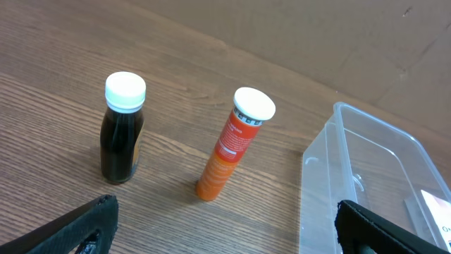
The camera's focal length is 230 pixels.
In a straight line, how far is the white cap at (x=124, y=84) from the fingertips?
Answer:
12.9cm
In a straight line, how far is the container at (x=368, y=166) from the fingertips?
Answer:
35.6cm
In a straight line, how far is the orange tube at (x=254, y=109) from the fingertips?
Answer:
8.6cm
